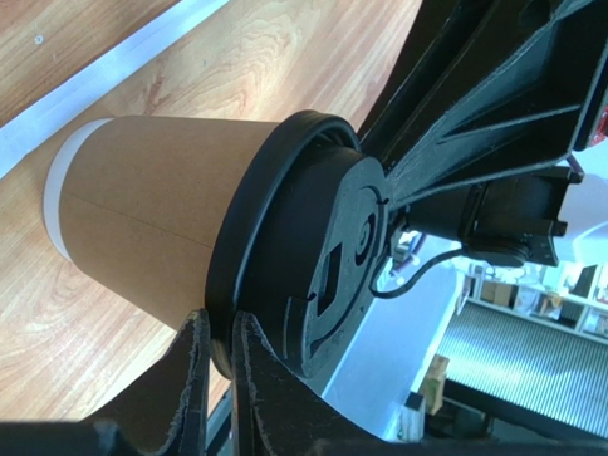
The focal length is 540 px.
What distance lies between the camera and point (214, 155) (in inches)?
6.10

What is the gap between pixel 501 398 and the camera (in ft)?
13.922

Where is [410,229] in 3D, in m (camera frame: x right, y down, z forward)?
(0.103, 0.002, 0.565)

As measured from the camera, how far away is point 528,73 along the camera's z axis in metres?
0.200

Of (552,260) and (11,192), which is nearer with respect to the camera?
(11,192)

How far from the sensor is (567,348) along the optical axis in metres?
4.298

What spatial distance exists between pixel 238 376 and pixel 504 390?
459.4 cm

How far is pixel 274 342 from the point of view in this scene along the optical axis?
14.3 cm

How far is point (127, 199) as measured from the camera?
0.528ft

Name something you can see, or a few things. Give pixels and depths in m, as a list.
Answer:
- cup (153,216): 0.155 m
- thin white wrapped straw (108,72): 0.196 m

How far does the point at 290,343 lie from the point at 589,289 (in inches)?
188.26

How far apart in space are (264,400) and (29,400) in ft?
0.533

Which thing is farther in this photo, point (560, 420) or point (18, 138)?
point (560, 420)

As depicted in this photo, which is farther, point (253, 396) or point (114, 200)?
point (114, 200)

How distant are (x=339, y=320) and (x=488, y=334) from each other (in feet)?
14.983

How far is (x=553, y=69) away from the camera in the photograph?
0.200m

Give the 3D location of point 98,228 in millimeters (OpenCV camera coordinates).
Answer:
(-66, 0, 168)

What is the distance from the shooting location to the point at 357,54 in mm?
397
